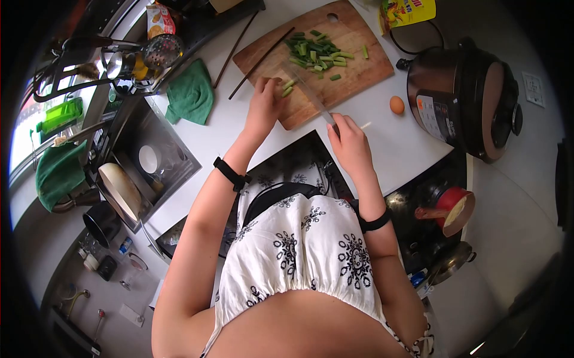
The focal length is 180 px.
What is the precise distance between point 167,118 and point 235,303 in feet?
1.716

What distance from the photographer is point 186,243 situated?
25.5 centimetres

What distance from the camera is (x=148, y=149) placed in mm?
621

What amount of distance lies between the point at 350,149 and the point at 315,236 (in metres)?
0.169

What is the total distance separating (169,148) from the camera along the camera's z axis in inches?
27.49

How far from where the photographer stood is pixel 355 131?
12.48 inches

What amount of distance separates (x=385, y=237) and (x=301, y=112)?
0.353 m

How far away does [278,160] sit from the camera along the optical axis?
85.6 cm

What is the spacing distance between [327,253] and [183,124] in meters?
0.502

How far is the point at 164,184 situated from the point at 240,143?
686 millimetres

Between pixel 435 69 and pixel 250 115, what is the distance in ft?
1.732

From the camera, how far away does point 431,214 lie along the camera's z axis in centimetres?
40.7

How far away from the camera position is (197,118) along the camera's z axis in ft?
1.452

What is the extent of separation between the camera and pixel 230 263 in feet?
0.776

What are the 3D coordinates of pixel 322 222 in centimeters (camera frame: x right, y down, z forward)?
(5.5, 6.4, 30.5)

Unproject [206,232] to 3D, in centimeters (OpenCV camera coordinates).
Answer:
(-15.1, 8.7, 29.9)

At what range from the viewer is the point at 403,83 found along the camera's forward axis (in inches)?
14.76

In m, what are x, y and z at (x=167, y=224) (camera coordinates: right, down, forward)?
(-0.520, 0.166, 0.641)
